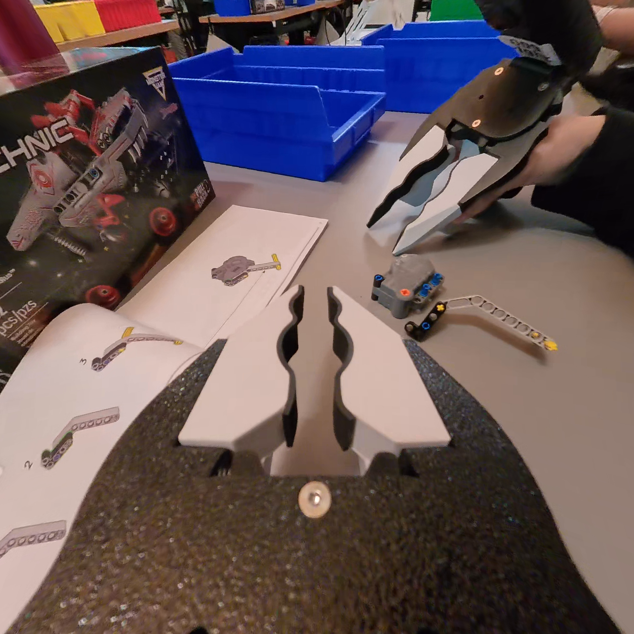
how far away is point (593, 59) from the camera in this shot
Around 18.9 centimetres
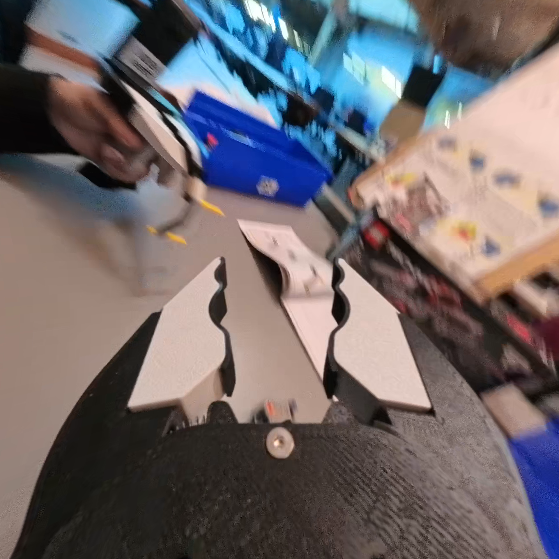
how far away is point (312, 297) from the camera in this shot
Around 36.2 centimetres
